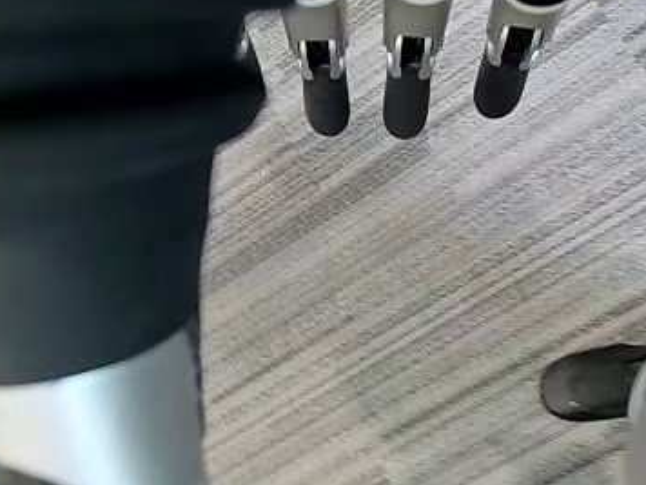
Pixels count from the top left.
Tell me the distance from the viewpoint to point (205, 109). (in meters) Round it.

Roughly 0.06 meters from the viewpoint.

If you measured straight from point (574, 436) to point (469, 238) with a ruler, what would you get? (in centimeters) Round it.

I get 22 centimeters.

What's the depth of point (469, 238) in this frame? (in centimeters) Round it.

Looks like 57 centimeters.

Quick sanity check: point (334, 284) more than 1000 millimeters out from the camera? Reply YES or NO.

NO

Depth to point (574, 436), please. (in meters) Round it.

About 0.51 meters from the camera.

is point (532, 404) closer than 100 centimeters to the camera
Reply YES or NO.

YES

